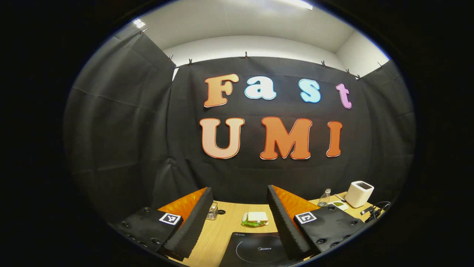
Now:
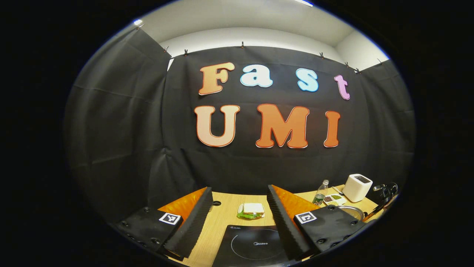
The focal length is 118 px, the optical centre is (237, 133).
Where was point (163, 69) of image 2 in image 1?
[168, 78]
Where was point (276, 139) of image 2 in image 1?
[279, 151]
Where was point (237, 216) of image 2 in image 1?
[241, 224]
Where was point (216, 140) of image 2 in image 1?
[221, 152]
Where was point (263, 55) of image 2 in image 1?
[266, 66]
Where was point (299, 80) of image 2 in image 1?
[302, 91]
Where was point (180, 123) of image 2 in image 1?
[186, 134]
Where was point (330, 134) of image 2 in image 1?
[333, 144]
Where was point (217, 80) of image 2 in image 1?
[222, 92]
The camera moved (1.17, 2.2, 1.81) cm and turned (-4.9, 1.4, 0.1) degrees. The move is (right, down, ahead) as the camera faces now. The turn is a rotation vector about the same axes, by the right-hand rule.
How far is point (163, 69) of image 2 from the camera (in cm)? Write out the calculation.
Match in image 1: (168, 78)
Lens distortion: too large to triangulate
Estimated depth ≈ 70.5 cm
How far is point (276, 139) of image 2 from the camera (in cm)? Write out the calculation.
Match in image 1: (279, 151)
Lens distortion: small
Corrected for the turn = (279, 151) rotated by (4.9, -1.4, -0.1) degrees = (275, 141)
Shift in y = 141 - 139 = 2 px, too small to triangulate
Estimated depth ≈ 65.0 cm
